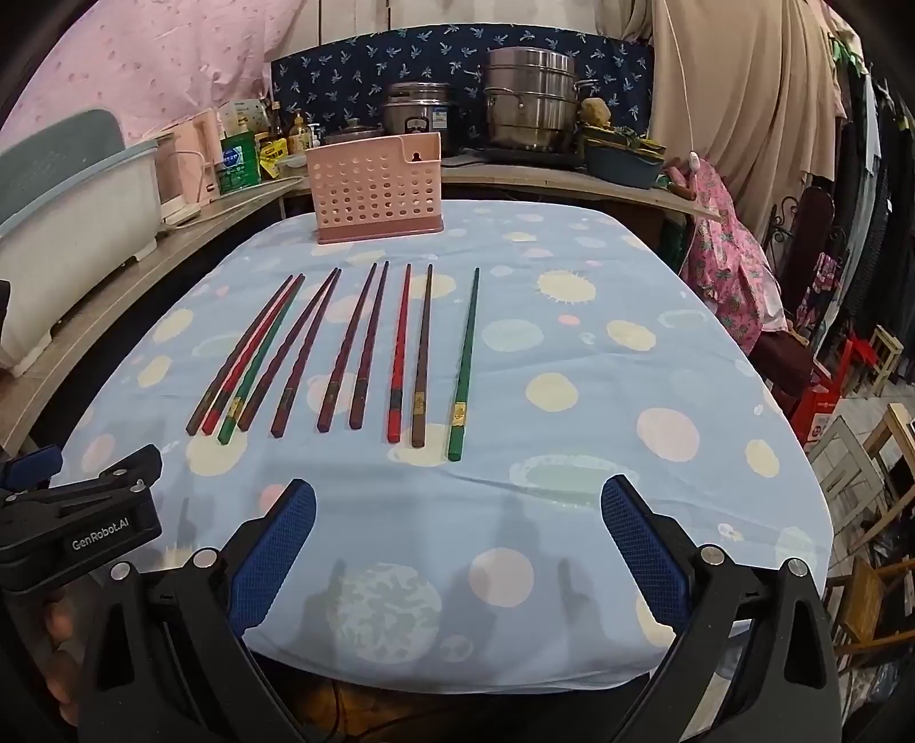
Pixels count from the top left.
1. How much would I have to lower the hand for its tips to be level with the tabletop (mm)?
49 mm
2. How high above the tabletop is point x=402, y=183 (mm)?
73 mm
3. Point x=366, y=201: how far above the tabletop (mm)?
54 mm
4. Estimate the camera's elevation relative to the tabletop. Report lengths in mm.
164 mm
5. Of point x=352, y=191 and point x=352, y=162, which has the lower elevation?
point x=352, y=191
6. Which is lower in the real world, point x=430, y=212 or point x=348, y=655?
point x=348, y=655
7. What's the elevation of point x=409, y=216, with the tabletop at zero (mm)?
25 mm
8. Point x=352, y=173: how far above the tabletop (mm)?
98 mm
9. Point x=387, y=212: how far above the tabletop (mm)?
33 mm
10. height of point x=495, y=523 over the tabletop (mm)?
0 mm
